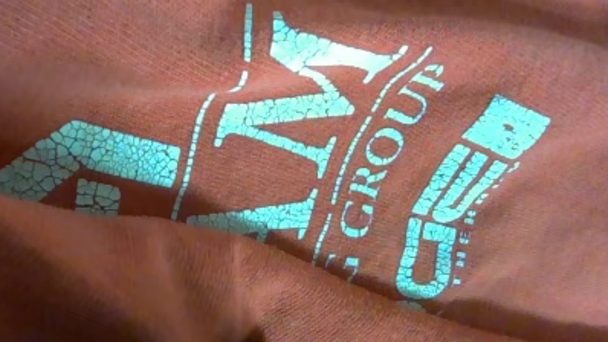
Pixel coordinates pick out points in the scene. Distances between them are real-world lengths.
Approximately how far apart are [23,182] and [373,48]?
0.219ft

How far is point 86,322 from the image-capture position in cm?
7.8

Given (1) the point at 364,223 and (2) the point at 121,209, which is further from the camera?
(1) the point at 364,223

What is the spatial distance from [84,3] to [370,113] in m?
0.055

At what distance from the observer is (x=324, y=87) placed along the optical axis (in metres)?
0.095

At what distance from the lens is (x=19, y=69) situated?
0.240 feet

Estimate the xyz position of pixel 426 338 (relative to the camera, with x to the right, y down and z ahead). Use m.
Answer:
(0.028, 0.038, 0.114)

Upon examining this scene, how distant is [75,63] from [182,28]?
0.018m

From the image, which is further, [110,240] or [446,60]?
[446,60]

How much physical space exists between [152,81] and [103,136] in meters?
0.012

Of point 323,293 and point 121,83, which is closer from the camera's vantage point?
point 121,83

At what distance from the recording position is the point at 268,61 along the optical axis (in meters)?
0.089

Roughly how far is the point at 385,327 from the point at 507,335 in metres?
0.042

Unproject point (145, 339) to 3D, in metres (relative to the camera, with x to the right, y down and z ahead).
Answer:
(-0.027, 0.029, 0.082)

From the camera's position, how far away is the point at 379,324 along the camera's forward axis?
4.26 inches

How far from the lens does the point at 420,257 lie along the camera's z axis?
0.373ft

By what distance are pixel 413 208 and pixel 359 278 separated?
1.9 centimetres

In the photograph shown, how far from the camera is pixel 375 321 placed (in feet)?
0.354

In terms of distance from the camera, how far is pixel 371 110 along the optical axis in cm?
10.0

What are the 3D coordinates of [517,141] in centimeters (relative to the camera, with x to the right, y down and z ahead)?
(4.7, -0.7, 11.7)

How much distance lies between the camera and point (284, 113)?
94 mm
